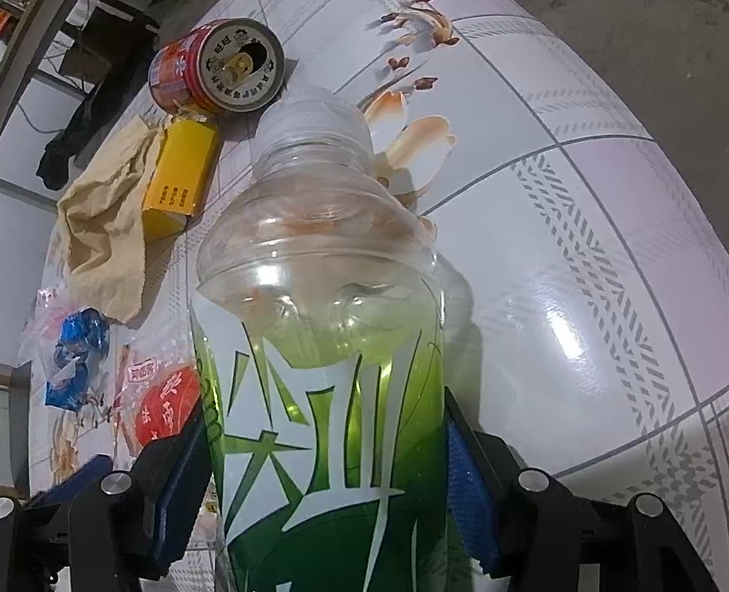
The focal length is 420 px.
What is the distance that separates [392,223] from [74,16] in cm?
205.2

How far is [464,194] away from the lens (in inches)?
5.53

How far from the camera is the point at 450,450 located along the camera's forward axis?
9.6 cm

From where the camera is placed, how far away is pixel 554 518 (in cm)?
6.5

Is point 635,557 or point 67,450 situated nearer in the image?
point 635,557

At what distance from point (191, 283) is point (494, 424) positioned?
187 mm

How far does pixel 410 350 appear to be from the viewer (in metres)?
0.090

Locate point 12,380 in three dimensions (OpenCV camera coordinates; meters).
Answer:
(-0.929, 0.230, 0.822)

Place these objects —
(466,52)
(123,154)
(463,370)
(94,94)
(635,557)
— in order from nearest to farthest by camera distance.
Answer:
(635,557) → (463,370) → (466,52) → (123,154) → (94,94)

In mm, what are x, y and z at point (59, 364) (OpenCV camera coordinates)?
(-239, 55, 267)

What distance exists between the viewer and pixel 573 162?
4.96 inches

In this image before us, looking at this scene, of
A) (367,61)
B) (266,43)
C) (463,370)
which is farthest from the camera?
(266,43)

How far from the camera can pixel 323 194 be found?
9.7cm

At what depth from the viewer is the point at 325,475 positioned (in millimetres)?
77

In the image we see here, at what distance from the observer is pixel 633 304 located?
102 mm

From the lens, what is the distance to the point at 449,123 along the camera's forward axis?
0.152 meters

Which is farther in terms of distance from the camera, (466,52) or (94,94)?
(94,94)

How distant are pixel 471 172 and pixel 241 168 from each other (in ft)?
0.486

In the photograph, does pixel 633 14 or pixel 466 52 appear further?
pixel 633 14

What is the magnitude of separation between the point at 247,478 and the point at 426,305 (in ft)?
0.179

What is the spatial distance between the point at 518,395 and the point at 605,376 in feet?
0.085

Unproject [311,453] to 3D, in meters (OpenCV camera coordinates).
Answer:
(-0.010, 0.031, 0.078)

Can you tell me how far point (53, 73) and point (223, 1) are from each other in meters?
1.419
